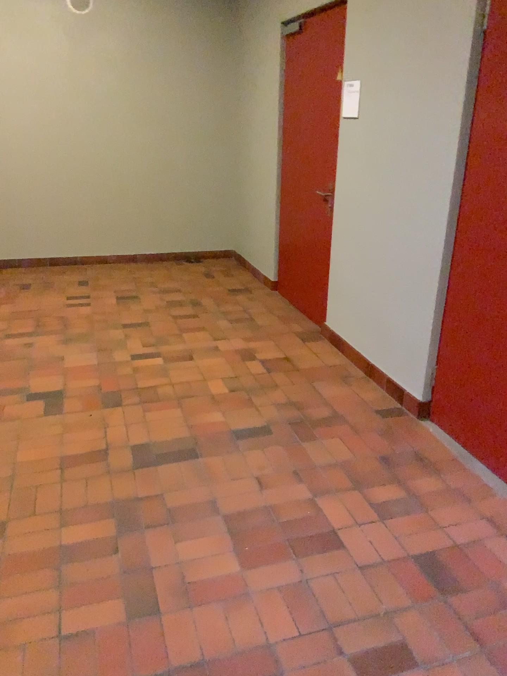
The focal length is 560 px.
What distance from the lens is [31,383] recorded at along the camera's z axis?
3.33 metres

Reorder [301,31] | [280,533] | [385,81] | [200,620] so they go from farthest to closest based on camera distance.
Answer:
[301,31] → [385,81] → [280,533] → [200,620]

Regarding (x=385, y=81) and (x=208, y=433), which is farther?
(x=385, y=81)

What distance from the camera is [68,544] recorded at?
6.80ft

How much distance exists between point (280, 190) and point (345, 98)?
1383 millimetres

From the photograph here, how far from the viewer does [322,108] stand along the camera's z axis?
3.99 m

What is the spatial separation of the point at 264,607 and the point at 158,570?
1.31 ft

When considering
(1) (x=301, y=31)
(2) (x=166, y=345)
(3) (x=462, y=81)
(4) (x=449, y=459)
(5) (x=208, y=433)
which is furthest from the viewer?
(1) (x=301, y=31)

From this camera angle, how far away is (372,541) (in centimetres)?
213

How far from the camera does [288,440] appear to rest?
9.16 ft

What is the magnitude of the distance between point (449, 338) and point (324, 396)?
0.80 m

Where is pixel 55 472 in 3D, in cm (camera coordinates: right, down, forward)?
(-88, 63, 249)

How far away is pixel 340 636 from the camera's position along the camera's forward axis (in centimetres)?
173

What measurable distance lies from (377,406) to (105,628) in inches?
74.5

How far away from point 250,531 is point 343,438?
0.83 meters

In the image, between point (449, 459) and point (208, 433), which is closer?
point (449, 459)

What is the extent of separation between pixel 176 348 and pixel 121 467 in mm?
1408

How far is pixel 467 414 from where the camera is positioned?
8.84 ft

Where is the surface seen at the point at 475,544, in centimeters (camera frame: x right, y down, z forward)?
(84, 81, 212)

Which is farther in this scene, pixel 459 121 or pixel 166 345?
pixel 166 345

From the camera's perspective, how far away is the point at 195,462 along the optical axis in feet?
8.55

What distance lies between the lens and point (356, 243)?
357cm

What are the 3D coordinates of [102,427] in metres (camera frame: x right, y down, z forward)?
(-0.76, 0.50, 2.86)
